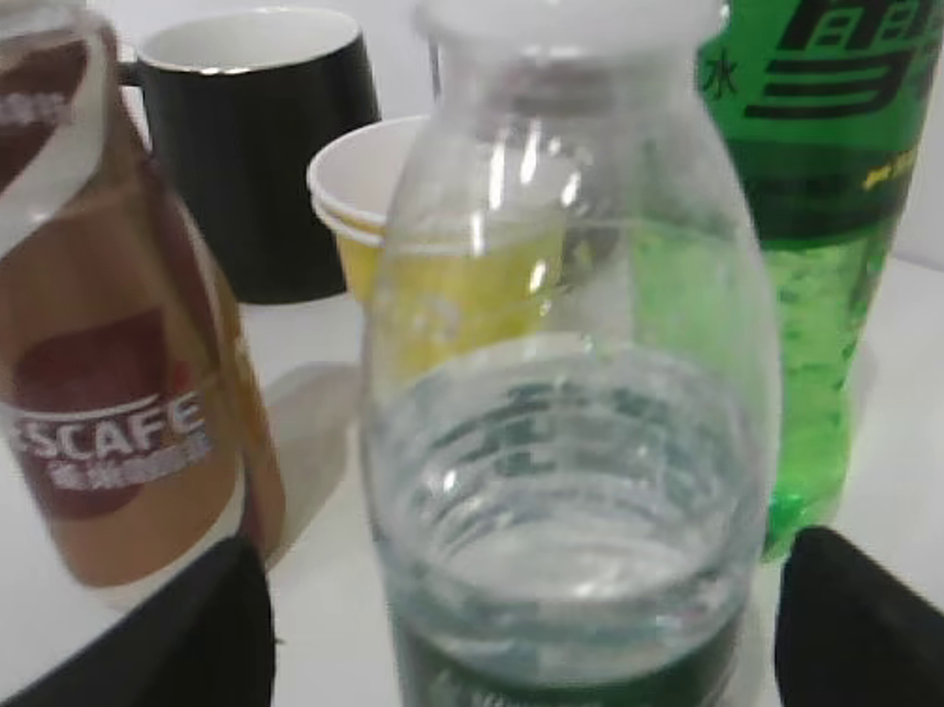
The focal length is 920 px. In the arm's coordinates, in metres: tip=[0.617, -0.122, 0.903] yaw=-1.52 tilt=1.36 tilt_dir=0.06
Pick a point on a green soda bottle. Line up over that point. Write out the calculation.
Green soda bottle: at (813, 85)
Spot straight below the gripper: (531, 610)
Gap right in the image ~ 0.054 m
Gap up in the image ~ 0.083 m
Image right, in the arm's axes = (cos(yaw), sin(yaw)) = (cos(-1.52), sin(-1.52)) = (0.051, -0.999)
Image up, in the arm's axes = (-sin(yaw), cos(yaw)) = (0.999, 0.051)
Move = gap right * image right + gap up * image up = 0.054 * (0.051, -0.999) + 0.083 * (0.999, 0.051) = (0.086, -0.050) m
Target = tip + move = (0.617, -0.122) + (0.086, -0.050) = (0.703, -0.172) m
Length of the move = sqrt(0.086**2 + (-0.050)**2) = 0.099 m
Lined up before moving (within 0.02 m)? 0.099 >= 0.02, so no
